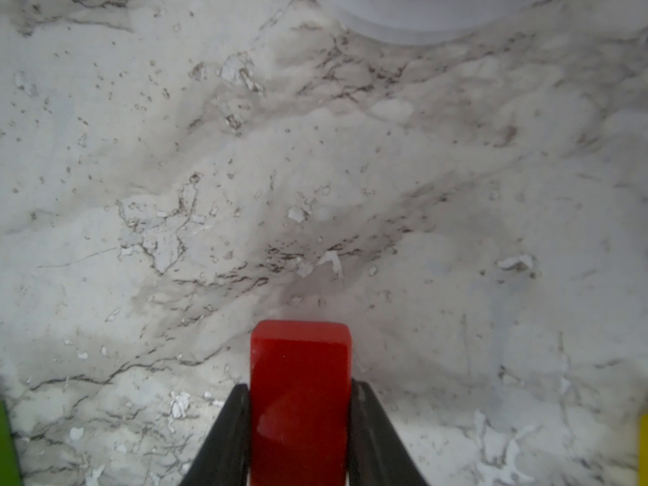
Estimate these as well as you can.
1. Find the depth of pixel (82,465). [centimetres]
About 11.4 centimetres from the camera.
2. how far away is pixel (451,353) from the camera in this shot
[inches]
That's 4.3 inches.
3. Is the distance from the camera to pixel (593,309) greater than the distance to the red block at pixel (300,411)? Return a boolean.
true
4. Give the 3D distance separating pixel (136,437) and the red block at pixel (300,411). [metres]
~0.078 metres
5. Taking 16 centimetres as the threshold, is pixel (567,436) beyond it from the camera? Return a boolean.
false
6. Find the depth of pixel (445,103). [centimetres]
Somewhere near 10.3 centimetres.
